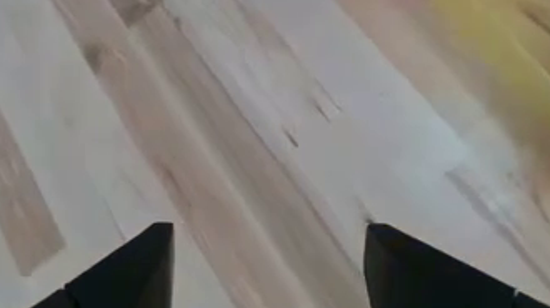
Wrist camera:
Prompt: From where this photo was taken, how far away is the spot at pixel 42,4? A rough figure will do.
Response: 45 centimeters

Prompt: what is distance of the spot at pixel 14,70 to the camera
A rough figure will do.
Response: 45 centimeters

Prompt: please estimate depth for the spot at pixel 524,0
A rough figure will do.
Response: 35 centimeters

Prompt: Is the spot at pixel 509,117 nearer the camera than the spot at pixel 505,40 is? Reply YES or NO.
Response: NO

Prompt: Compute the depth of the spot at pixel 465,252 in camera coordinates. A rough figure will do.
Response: 33 centimeters

